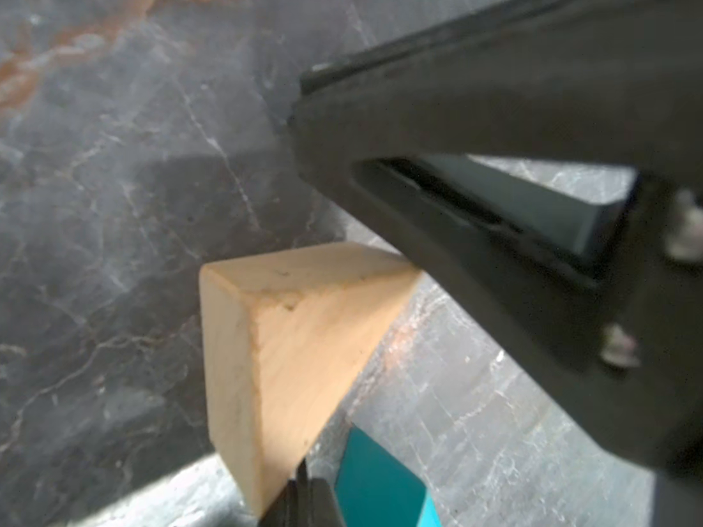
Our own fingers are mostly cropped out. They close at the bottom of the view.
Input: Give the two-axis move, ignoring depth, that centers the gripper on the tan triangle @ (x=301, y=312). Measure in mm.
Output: It needs 2 millimeters to the right and 46 millimeters up.
